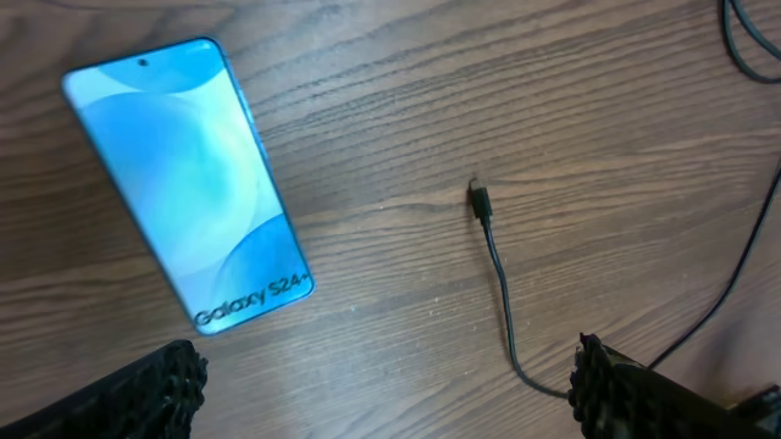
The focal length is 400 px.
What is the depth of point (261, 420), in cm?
27.7
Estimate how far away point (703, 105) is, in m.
0.347
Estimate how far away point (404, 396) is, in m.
0.317
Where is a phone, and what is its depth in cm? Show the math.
Position in the image: (155, 99)
Endpoints: (136, 55), (253, 317)
Apparent size = sqrt((253 - 136)^2 + (317 - 55)^2) = 287 px
Real size: about 15.4 cm
Depth = focal length * real size / apparent size = 400 * 15.4 / 287 = 21.5 cm
